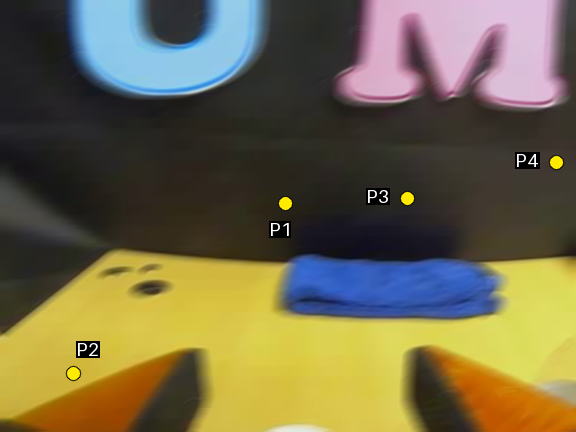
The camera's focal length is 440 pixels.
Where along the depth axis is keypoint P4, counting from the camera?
0.609m from the camera.

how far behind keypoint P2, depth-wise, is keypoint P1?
That's about 0.227m.

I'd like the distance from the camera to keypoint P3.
Roughly 0.665m from the viewpoint.

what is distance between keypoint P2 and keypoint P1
Approximately 0.429m.

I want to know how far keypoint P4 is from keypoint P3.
Roughly 0.268m in a straight line.

